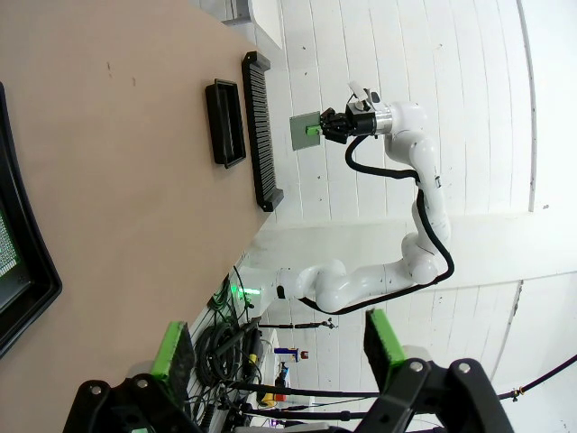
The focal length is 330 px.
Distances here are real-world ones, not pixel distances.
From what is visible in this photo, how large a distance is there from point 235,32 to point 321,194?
146.6 centimetres

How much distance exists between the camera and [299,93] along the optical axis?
2.023 meters

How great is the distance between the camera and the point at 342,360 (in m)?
2.550

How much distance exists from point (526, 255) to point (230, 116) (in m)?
2.231

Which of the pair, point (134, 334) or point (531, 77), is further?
point (531, 77)

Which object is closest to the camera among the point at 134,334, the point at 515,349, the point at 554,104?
the point at 134,334

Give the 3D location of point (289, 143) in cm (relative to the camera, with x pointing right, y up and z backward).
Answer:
(1.8, 50.7, -212.1)

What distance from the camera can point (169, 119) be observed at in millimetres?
482

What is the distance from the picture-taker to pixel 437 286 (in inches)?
83.29

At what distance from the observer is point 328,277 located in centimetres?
110.6

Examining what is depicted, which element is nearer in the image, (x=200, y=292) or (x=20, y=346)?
(x=20, y=346)

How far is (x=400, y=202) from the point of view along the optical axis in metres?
2.068

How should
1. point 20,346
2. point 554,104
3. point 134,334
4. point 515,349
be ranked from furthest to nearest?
point 515,349 > point 554,104 > point 134,334 > point 20,346

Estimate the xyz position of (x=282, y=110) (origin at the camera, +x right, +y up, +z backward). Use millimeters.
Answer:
(-30, 726, -2073)

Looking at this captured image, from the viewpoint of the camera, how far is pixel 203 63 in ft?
1.971

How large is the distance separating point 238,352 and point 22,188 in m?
0.969

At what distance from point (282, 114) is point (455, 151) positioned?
3.858 ft

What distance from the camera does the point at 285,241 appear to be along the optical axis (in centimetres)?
222.9

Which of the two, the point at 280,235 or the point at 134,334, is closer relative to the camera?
the point at 134,334

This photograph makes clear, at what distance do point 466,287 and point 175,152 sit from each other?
2.284 meters

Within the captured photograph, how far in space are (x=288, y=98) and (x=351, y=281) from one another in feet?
4.642

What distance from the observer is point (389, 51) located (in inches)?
72.02

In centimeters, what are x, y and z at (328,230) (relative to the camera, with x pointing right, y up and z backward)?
(27.5, -6.6, -215.1)
